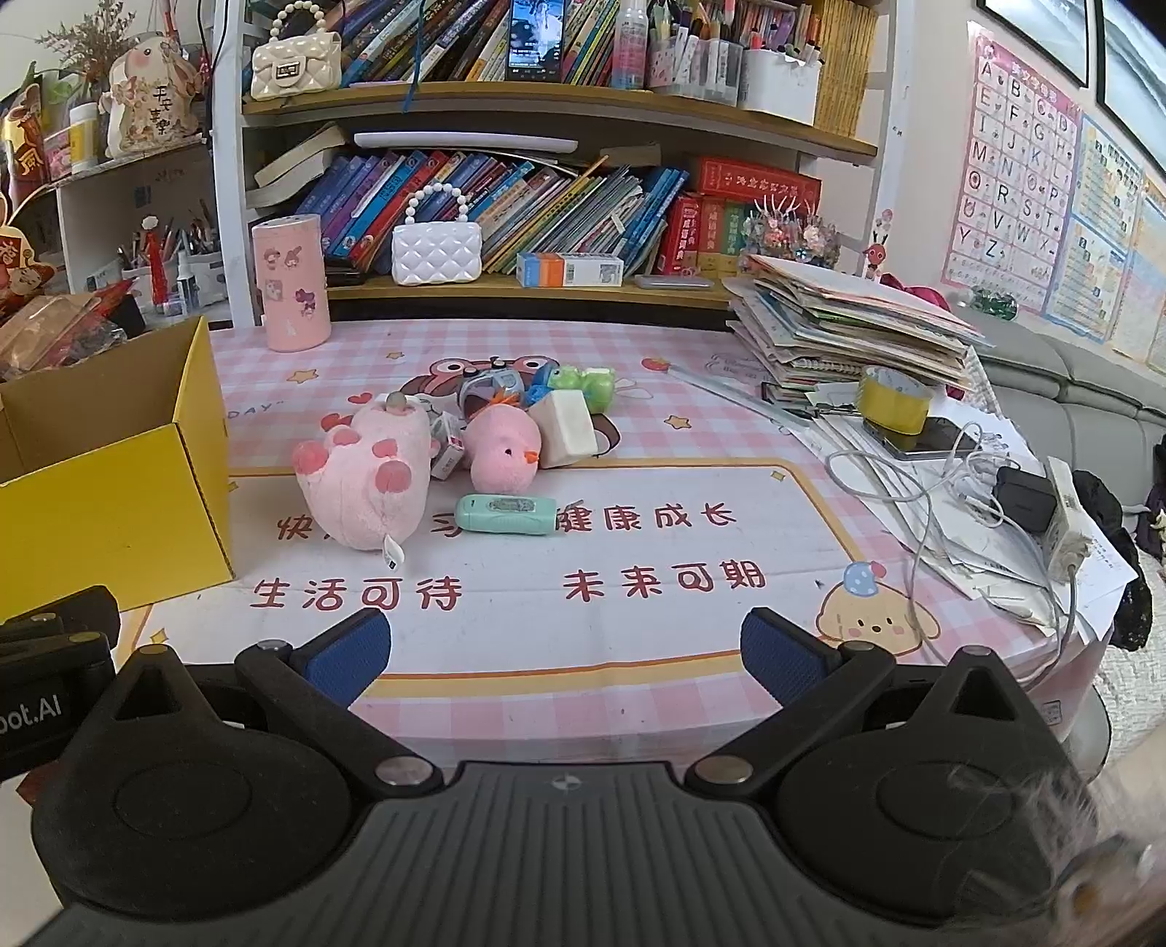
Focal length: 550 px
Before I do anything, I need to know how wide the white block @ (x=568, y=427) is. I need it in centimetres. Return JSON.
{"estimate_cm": 4}

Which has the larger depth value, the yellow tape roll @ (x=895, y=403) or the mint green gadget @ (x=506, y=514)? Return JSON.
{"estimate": "yellow tape roll"}

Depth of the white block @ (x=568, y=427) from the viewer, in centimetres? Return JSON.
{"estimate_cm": 41}

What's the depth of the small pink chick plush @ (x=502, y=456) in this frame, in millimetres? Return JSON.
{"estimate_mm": 378}

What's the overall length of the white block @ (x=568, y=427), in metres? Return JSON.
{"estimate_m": 0.06}

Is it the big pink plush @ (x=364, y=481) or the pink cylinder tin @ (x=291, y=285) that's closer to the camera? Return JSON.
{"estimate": "big pink plush"}

